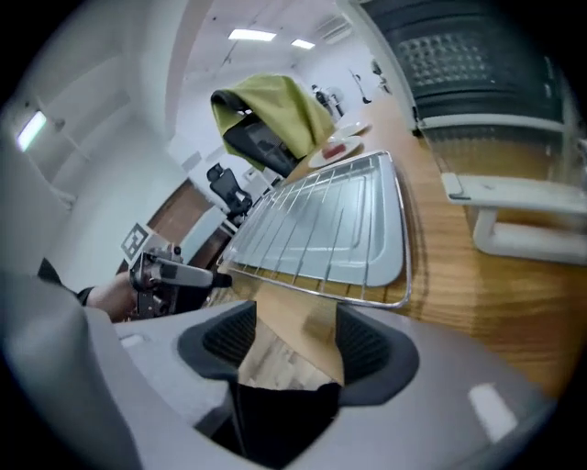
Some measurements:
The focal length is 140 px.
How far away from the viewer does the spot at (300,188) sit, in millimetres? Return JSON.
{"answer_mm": 303}
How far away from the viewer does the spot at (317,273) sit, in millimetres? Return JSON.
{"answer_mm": 147}
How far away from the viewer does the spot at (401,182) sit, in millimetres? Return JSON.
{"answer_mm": 146}
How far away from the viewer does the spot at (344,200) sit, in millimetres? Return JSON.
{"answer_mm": 193}
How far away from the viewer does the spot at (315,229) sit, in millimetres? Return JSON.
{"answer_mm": 194}
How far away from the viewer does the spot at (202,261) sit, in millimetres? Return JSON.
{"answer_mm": 2131}
